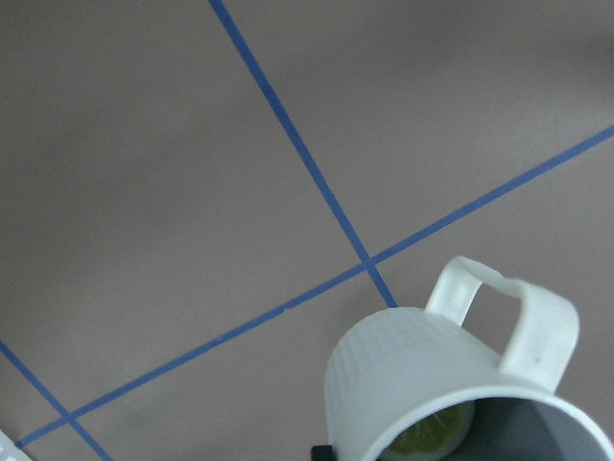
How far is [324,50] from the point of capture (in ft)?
1.32

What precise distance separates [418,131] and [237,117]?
173 mm

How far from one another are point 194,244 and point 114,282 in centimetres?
10.0

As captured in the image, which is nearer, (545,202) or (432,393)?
(432,393)

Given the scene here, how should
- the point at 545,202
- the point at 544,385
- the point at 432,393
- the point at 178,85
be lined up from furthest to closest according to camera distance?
the point at 545,202, the point at 178,85, the point at 544,385, the point at 432,393

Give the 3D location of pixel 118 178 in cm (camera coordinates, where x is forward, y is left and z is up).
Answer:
(44.1, 18.7, 5.4)

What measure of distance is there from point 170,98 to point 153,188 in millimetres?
90

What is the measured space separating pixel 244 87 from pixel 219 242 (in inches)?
6.18

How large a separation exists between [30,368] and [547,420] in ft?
1.81

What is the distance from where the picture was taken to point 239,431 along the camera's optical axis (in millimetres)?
550

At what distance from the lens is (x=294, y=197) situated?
448 mm

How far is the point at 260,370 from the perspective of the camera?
1.701ft

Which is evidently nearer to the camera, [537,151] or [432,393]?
[432,393]

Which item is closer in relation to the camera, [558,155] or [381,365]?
[381,365]

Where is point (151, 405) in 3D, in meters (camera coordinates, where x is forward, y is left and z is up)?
(0.536, 0.188, -0.209)

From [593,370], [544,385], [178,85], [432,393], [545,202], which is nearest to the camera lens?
[432,393]

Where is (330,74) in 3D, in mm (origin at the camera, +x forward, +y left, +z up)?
(408, -22, 145)

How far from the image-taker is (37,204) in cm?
45.1

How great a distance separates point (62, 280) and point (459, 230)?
0.42m

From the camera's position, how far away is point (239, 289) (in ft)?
1.58

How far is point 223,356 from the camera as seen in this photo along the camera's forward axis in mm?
512

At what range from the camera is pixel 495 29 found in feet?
1.30

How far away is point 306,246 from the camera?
0.47 metres
